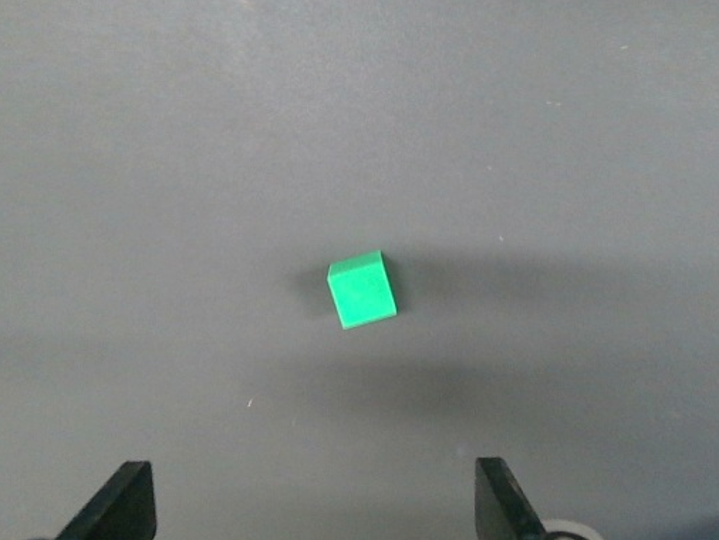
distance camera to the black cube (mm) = Black cube not visible.
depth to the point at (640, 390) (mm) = 388
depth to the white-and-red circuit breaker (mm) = No white-and-red circuit breaker in this image.
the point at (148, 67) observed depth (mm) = 339
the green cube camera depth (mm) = 341
